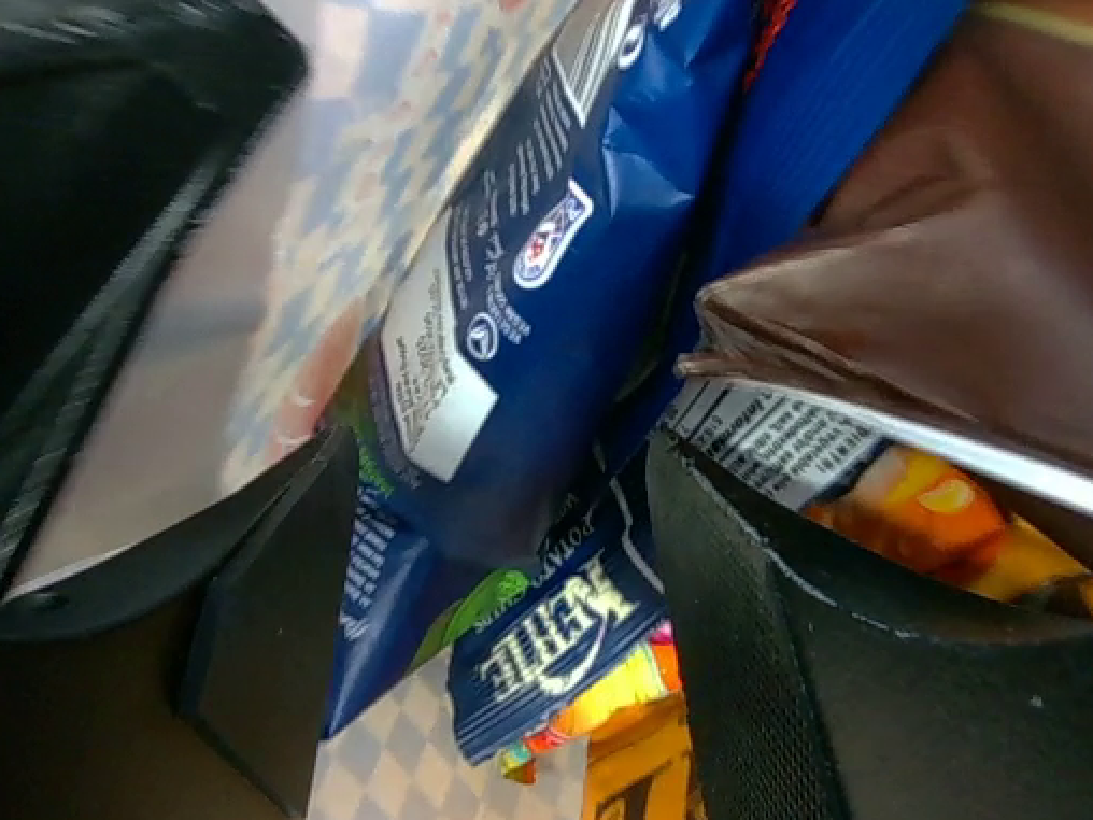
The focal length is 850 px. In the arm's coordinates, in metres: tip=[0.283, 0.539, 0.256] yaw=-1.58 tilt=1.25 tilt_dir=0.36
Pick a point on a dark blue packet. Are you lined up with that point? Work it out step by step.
Dark blue packet: pixel (543, 646)
Going straight down, the gripper lands at: (497, 433)
Offset right in the picture ≈ -0.013 m (as if seen from straight overhead; perspective puts the point's pixel right of the landing spot)
Offset up in the picture ≈ -0.039 m
Picture right, in the arm's axes = (cos(yaw), sin(yaw)) = (cos(-1.58), sin(-1.58)) = (-0.009, -1.000)
Picture up, in the arm's axes = (-sin(yaw), cos(yaw)) = (1.000, -0.009)
Move = offset right * picture right + offset up * picture up = -0.013 * (-0.009, -1.000) + (-0.039) * (1.000, -0.009) = (-0.039, 0.013) m
Goal = tip + move = (0.283, 0.539) + (-0.039, 0.013) = (0.244, 0.552) m
Distance to move = sqrt((-0.039)^2 + 0.013^2) = 0.041 m
Lined up (within 0.02 m)? 0.041 >= 0.02, so no
